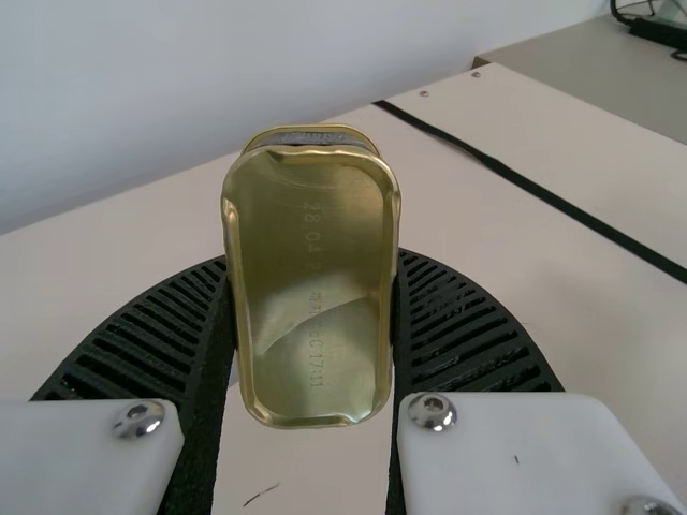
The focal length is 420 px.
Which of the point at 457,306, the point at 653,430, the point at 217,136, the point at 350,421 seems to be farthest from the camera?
the point at 217,136

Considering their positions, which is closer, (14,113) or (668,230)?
(14,113)

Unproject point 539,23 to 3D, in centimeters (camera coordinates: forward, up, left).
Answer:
(84.7, 46.6, -40.0)

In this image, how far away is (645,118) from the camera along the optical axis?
2.109ft

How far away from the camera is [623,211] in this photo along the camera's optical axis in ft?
1.537

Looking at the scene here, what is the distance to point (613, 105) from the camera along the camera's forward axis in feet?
2.183

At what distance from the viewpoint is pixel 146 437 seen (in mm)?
64

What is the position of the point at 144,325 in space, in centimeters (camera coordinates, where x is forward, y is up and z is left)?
(9.6, -1.7, 4.6)

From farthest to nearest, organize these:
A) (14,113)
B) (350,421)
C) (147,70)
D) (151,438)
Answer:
(147,70) > (14,113) > (350,421) > (151,438)

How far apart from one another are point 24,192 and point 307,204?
425 mm

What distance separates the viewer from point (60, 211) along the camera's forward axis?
43.5 cm

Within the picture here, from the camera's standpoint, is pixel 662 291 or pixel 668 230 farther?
pixel 668 230

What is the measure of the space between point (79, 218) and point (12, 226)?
0.077 meters

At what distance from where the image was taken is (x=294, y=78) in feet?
1.774

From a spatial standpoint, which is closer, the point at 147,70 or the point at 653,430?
the point at 653,430

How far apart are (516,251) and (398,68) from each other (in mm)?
386

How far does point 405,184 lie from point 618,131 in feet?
1.200

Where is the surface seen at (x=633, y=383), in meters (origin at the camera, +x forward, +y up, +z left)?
(0.321, -0.103, -0.225)

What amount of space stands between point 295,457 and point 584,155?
518 millimetres

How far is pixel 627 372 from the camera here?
12.88 inches

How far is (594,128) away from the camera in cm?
60.1

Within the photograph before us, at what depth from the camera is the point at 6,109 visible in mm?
361

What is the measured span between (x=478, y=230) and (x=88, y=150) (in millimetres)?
406
